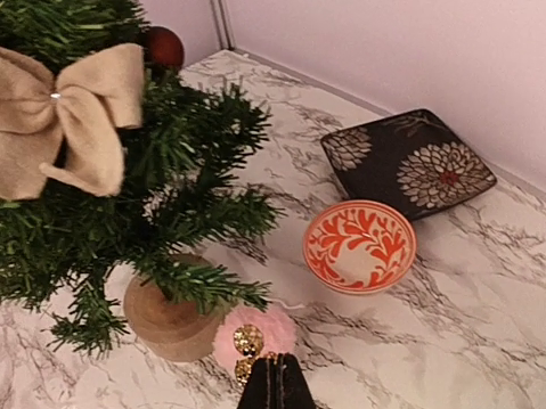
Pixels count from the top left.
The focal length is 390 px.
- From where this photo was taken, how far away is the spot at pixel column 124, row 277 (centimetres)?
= 46.6
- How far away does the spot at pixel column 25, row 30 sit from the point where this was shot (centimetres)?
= 15.6
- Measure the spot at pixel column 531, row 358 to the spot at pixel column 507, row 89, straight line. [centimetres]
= 33.7
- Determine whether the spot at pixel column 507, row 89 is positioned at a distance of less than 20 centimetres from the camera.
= no
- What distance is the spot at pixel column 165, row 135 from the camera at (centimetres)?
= 18.6
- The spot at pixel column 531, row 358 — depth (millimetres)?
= 318
